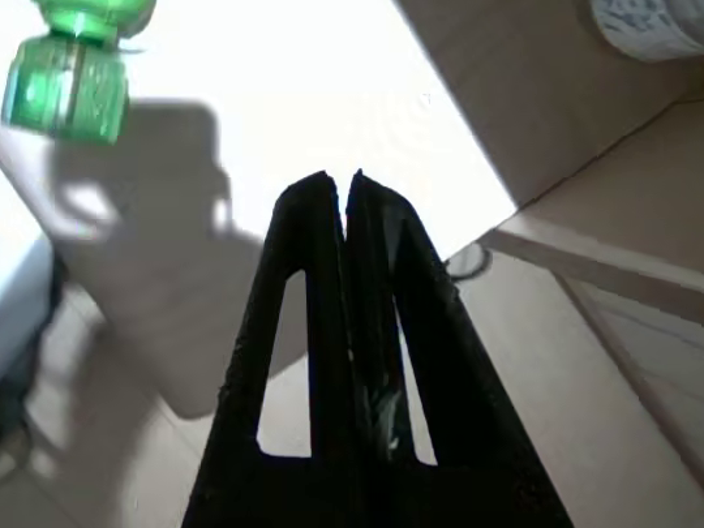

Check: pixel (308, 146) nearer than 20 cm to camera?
No

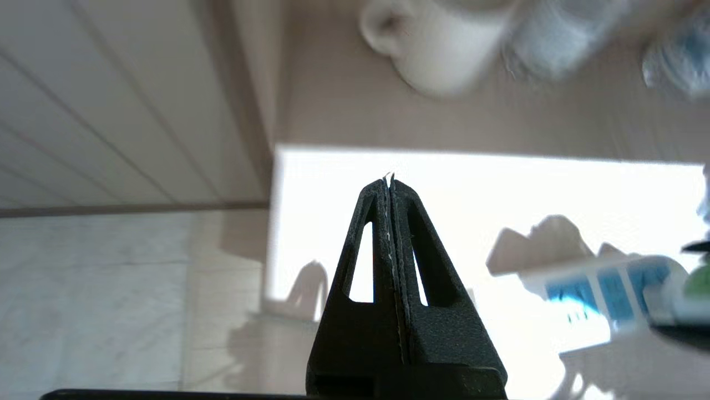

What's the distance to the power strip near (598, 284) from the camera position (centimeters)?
~33.3 cm

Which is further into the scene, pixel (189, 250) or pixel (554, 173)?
Pixel (189, 250)

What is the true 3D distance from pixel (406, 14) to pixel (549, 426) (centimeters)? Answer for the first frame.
~100.3 cm

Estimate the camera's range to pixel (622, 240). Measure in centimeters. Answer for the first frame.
~37.4 cm

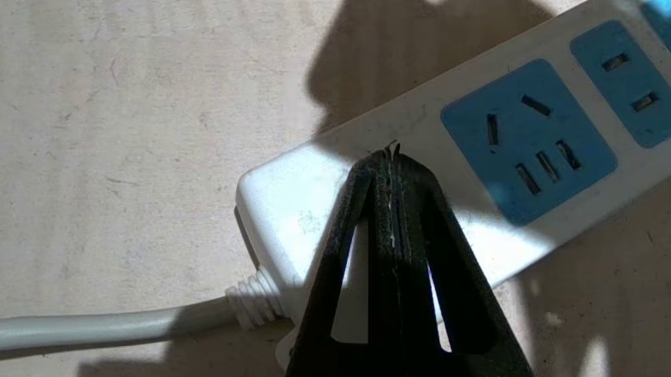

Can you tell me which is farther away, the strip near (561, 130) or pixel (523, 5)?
Pixel (523, 5)

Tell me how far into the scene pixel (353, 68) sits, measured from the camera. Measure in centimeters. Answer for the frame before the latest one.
~37.7 cm

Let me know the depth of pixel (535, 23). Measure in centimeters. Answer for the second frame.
~31.3 cm

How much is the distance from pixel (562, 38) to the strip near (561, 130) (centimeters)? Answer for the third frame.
~2.5 cm

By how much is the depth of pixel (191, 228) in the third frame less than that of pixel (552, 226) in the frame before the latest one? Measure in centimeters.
19.8 cm

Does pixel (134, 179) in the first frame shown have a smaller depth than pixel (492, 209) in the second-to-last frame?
No

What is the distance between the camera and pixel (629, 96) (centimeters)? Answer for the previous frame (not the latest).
~41.1 cm

